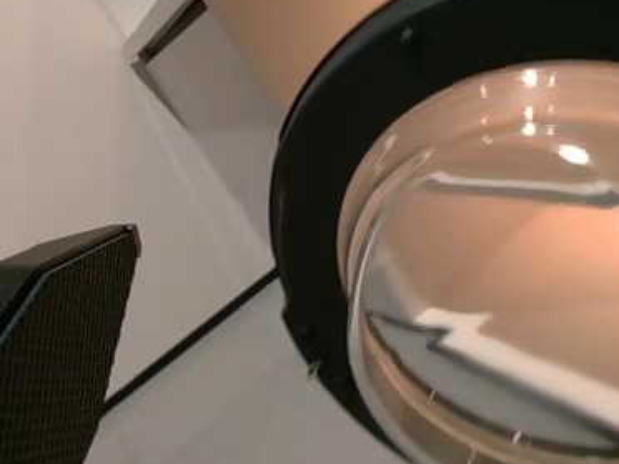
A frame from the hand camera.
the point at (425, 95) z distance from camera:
13.8 inches.
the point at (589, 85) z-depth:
12.1 inches.
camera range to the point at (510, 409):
15.6 inches.
